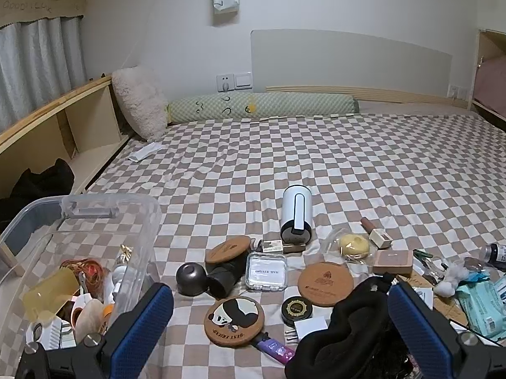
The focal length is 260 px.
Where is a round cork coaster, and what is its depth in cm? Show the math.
Position in the image: (323, 283)
Edges: (297, 284), (353, 284)
Size in the image = 353 - 297 = 56 px
Physical size ≈ 9.6 cm
Distance = focal length · physical size / size in the image = 260 · 9.6 / 56 = 44.6 cm
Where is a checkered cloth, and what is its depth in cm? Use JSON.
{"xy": [451, 186], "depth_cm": 65.1}
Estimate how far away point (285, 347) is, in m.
0.330
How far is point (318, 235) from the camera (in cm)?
52.8
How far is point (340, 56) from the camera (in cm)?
106.7
